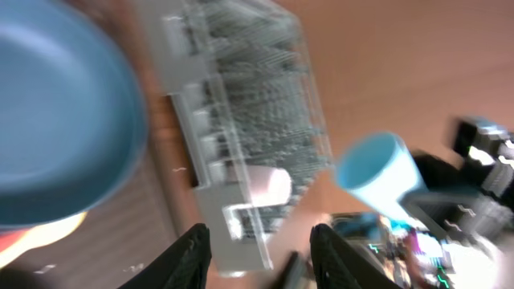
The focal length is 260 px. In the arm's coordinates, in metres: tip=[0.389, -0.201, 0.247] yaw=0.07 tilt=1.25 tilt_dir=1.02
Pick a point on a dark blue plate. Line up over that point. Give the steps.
Dark blue plate: at (74, 128)
Where the gripper would land: left of the picture
Error right in the picture ≈ 0.026 m
Error up in the picture ≈ 0.120 m
Picture right, in the arm's axes = (cos(yaw), sin(yaw)) = (cos(0.07), sin(0.07)) = (0.998, 0.070)
Picture up, in the arm's axes = (-sin(yaw), cos(yaw)) = (-0.070, 0.998)
Move = error right · picture right + error up · picture up = 0.026 · (0.998, 0.070) + 0.120 · (-0.070, 0.998) = (0.018, 0.122) m
Target = tip + move = (0.389, -0.201) + (0.018, 0.122) = (0.407, -0.079) m
Distance to move = √(0.018² + 0.122²) = 0.123 m
Lined up before moving (within 0.02 m)? 0.123 ≥ 0.02, so no
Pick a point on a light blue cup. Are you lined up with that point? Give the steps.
Light blue cup: at (377, 172)
Where the gripper would land: left of the picture
Error right in the picture ≈ 0.193 m
Error up in the picture ≈ 0.076 m
Picture right, in the arm's axes = (cos(yaw), sin(yaw)) = (cos(0.07), sin(0.07)) = (0.998, 0.070)
Picture up, in the arm's axes = (-sin(yaw), cos(yaw)) = (-0.070, 0.998)
Move = error right · picture right + error up · picture up = 0.193 · (0.998, 0.070) + 0.076 · (-0.070, 0.998) = (0.187, 0.089) m
Target = tip + move = (0.389, -0.201) + (0.187, 0.089) = (0.576, -0.112) m
Distance to move = √(0.187² + 0.089²) = 0.207 m
Lined up (within 0.02 m)? 0.207 ≥ 0.02, so no
